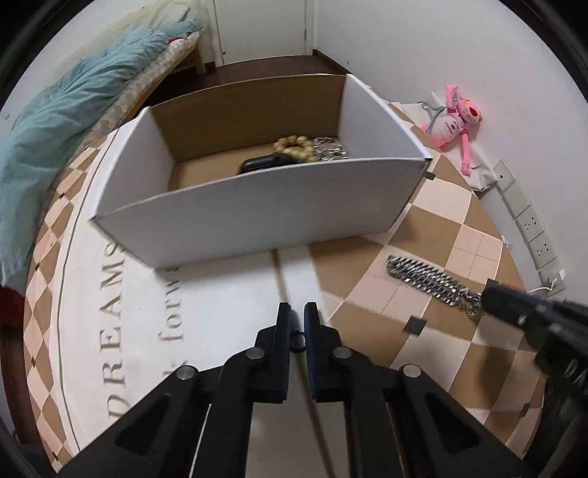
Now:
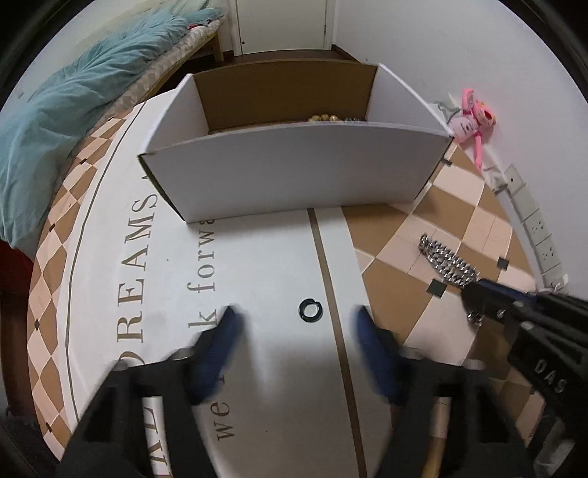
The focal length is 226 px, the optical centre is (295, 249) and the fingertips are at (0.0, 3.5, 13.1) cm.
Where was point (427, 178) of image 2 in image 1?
[405, 202]
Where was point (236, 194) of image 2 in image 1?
[196, 245]
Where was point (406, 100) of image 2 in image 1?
[379, 116]
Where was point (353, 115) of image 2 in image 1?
[324, 134]
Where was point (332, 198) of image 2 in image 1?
[297, 238]
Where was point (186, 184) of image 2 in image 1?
[144, 240]
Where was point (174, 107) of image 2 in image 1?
[127, 151]
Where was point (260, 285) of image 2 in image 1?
[224, 335]
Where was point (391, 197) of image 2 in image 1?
[363, 230]
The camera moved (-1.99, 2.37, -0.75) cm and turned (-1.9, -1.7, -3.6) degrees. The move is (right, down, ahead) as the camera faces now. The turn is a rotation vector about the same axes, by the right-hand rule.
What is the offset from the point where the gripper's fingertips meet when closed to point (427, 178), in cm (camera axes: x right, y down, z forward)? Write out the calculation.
Match in image 1: (405, 202)
Lens distortion: too large to triangulate
Estimated depth ≈ 13.6 cm
Right of the camera ≈ 9.5 cm
Down from the camera ≈ -5.1 cm
From the fingertips = (right, down, depth) - fingertips = (9.5, -5.1, 13.6) - (0.0, 3.5, 13.1) = (9.5, -8.6, 0.5) cm
Between the fingers? no
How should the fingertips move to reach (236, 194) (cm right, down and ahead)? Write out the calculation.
Match in image 1: (196, 245)
Lens distortion: small
With the camera's turn undone = (196, 245) rotated by (1.9, 1.7, 3.6) degrees = (204, 232)
Disparity in y = 232 - 194 = 38 px
Pixels from centre = 232 - 249 = -17 px
Depth = (focal length × move down - pixels from centre × move ahead) / disparity = (226 × 2.37 - (-17) × (-0.75)) / 38 = (535.62 - 12.75) / 38 = 522.87 / 38 = 13.8 cm
Right of the camera ≈ -3.7 cm
Down from the camera ≈ -3.5 cm
From the fingertips = (right, down, depth) - fingertips = (-3.7, -3.5, 13.8) - (0.0, 3.5, 13.1) = (-3.7, -7.0, 0.7) cm
Between the fingers? no
